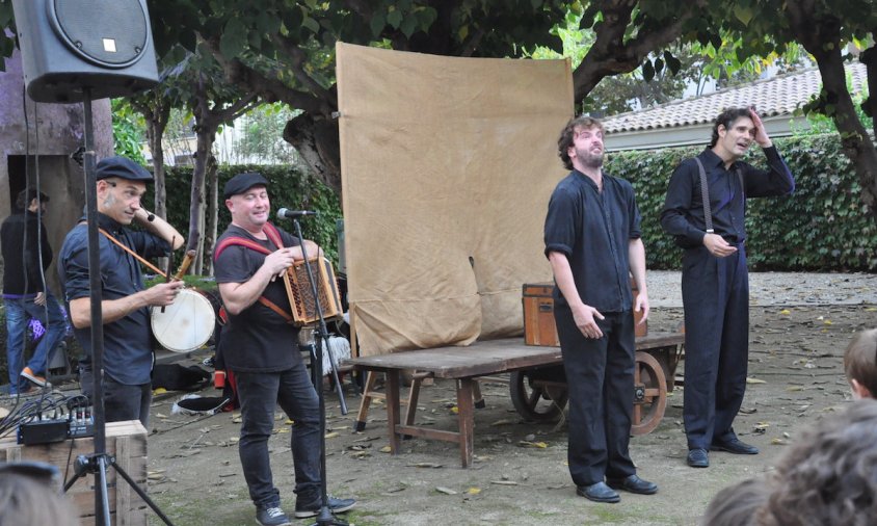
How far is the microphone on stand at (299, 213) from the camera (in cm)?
475.4
